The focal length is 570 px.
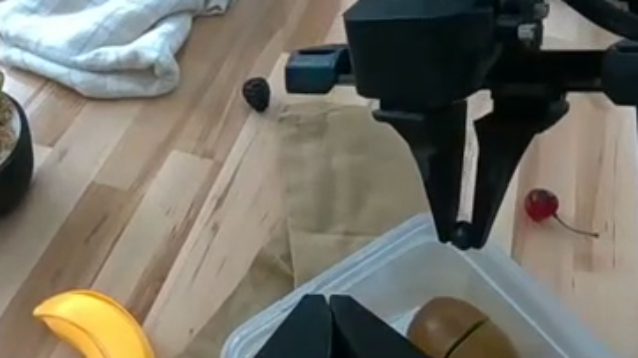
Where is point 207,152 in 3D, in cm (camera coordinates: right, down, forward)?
(-9.0, -2.0, 45.3)

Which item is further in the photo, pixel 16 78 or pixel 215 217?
pixel 16 78

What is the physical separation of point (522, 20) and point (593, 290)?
242mm

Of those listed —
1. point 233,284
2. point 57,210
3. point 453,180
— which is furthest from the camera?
point 57,210

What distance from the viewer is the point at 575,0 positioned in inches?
9.40

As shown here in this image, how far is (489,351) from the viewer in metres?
0.312

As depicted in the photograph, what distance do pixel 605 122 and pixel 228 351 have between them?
40.6 cm

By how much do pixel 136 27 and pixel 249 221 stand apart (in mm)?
212

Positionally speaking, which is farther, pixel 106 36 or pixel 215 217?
pixel 106 36

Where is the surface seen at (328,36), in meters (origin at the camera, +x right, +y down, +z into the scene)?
(0.008, -0.136, 0.563)

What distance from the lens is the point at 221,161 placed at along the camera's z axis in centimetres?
44.8

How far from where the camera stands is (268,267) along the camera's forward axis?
15.26 inches

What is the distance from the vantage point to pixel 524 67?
9.72 inches

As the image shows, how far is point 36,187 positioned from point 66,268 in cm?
7.9

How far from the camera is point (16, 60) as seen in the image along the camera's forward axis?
0.488 metres

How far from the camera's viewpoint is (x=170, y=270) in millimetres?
380

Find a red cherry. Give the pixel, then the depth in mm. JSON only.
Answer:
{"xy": [541, 207], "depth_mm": 431}

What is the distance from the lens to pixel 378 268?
32.5 centimetres
